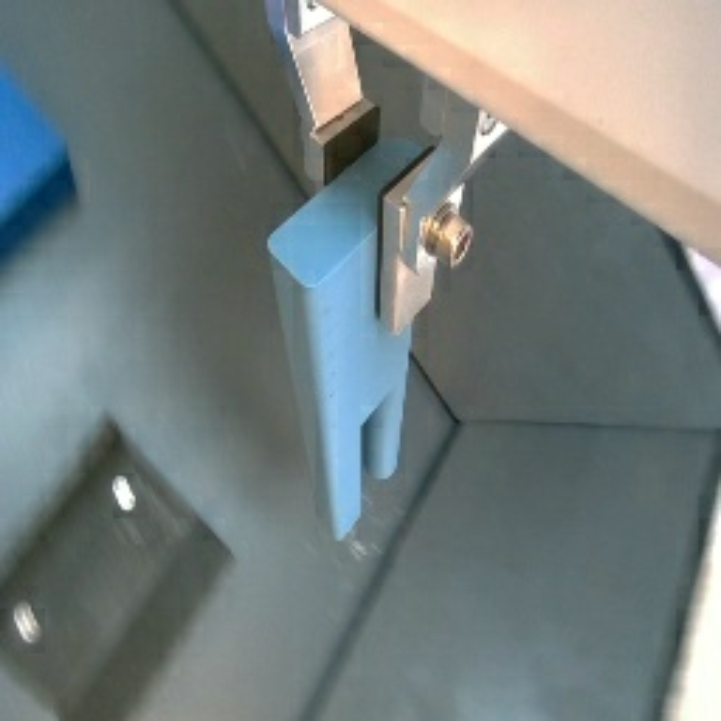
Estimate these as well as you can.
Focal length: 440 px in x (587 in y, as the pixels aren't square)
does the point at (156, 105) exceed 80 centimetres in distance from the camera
No.
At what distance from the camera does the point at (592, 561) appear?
35.8 centimetres.
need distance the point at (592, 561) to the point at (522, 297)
17.4 centimetres.
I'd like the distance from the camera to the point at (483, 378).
41.3 centimetres.
